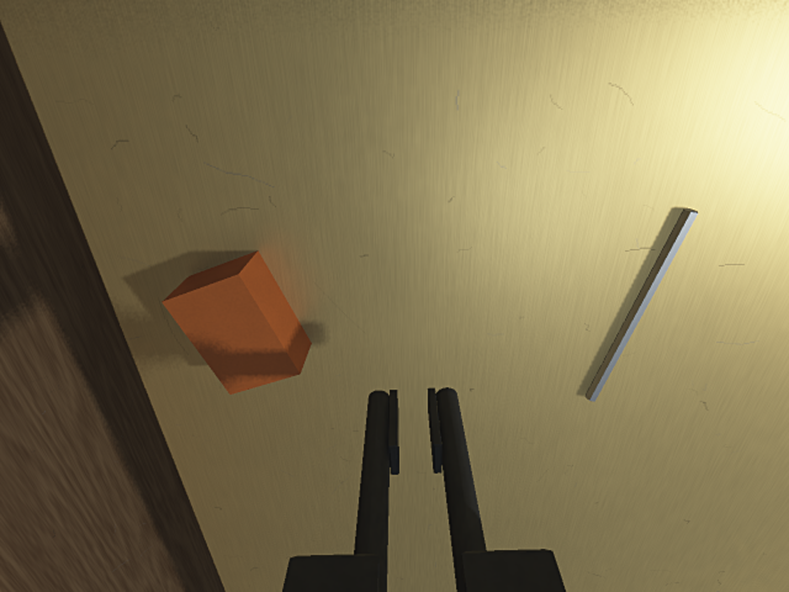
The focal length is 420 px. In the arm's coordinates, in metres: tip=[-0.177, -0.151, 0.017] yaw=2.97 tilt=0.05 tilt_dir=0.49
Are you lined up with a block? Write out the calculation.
Block: at (241, 323)
Where the gripper would land: (413, 329)
Offset right in the picture ≈ -0.057 m
Offset up in the picture ≈ 0.017 m
Picture right, in the arm's axes = (cos(yaw), sin(yaw)) = (cos(2.97), sin(2.97)) = (-0.985, 0.171)
Picture up, in the arm's axes = (-sin(yaw), cos(yaw)) = (-0.171, -0.985)
Move = offset right × picture right + offset up × picture up = -0.057 × (-0.985, 0.171) + 0.017 × (-0.171, -0.985) = (0.053, -0.026) m
Goal = tip + move = (-0.177, -0.151) + (0.053, -0.026) = (-0.124, -0.177) m
Distance to move = √(0.053² + (-0.026)²) = 0.059 m
Lined up (within 0.02 m)? 0.059 ≥ 0.02, so no
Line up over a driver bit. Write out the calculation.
Driver bit: at (642, 300)
Where the gripper would land: (413, 329)
Offset right in the picture ≈ 0.079 m
Offset up in the picture ≈ 0.013 m
Picture right, in the arm's axes = (cos(yaw), sin(yaw)) = (cos(2.97), sin(2.97)) = (-0.985, 0.171)
Picture up, in the arm's axes = (-sin(yaw), cos(yaw)) = (-0.171, -0.985)
Move = offset right × picture right + offset up × picture up = 0.079 × (-0.985, 0.171) + 0.013 × (-0.171, -0.985) = (-0.080, 0.001) m
Goal = tip + move = (-0.177, -0.151) + (-0.080, 0.001) = (-0.257, -0.150) m
Distance to move = √((-0.080)² + 0.001²) = 0.080 m
Lined up before the move (within 0.02 m)? 0.080 ≥ 0.02, so no
